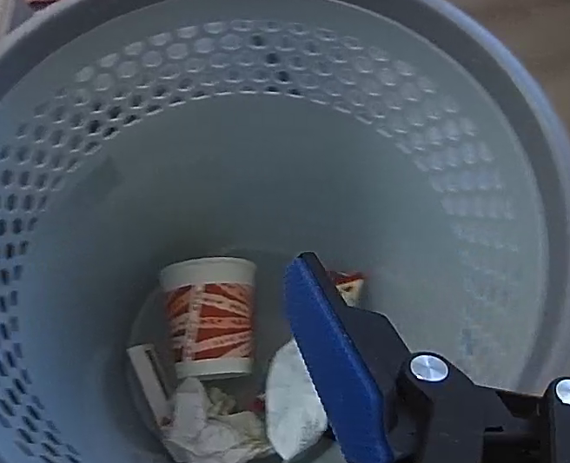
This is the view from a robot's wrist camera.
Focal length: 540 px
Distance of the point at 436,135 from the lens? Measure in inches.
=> approximately 10.1 in
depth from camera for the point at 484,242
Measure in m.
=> approximately 0.237 m
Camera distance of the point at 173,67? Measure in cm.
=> approximately 27.1 cm
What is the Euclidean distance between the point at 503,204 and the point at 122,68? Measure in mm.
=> approximately 196 mm
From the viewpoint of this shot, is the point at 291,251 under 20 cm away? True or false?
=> false
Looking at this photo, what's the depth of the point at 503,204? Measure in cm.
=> approximately 21.8 cm
